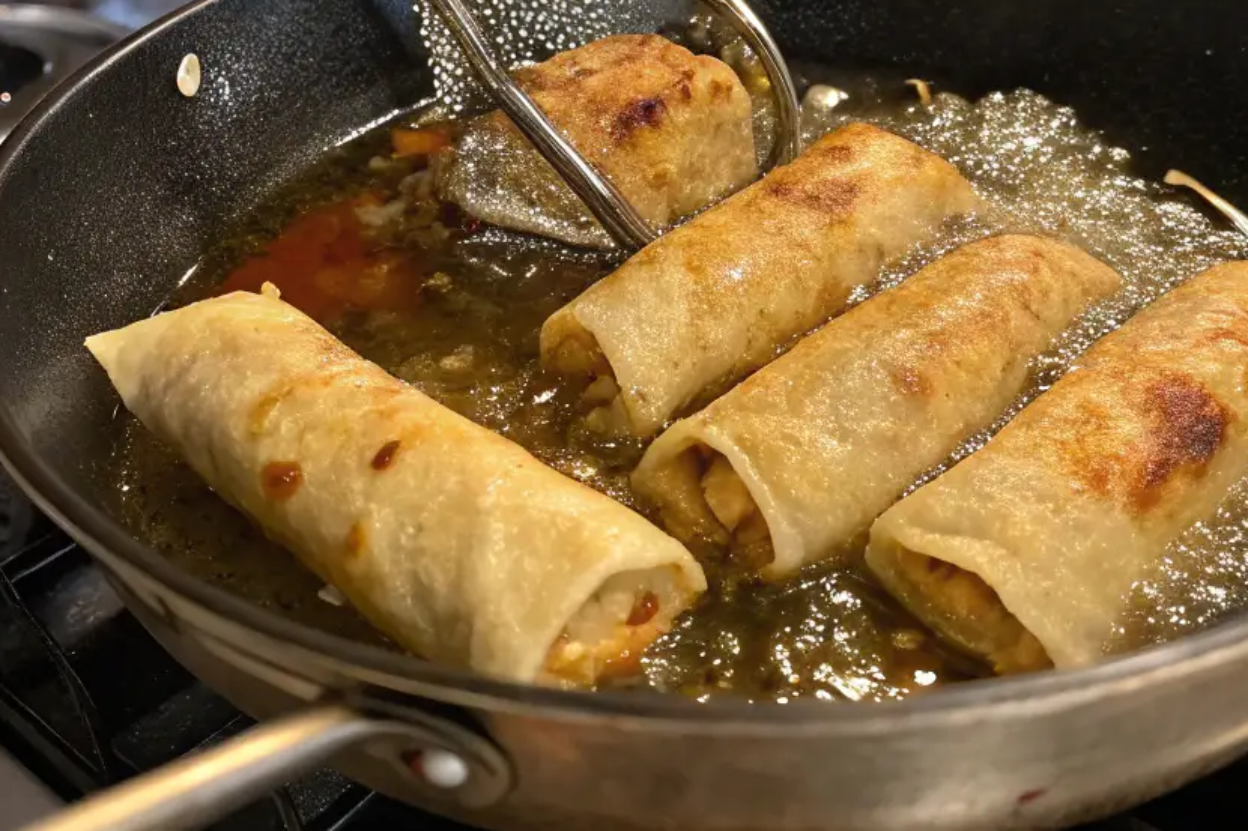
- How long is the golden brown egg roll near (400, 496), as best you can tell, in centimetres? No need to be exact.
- 12 cm
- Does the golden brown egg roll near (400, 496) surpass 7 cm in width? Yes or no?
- No
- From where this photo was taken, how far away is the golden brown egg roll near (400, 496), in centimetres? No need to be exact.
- 41 cm
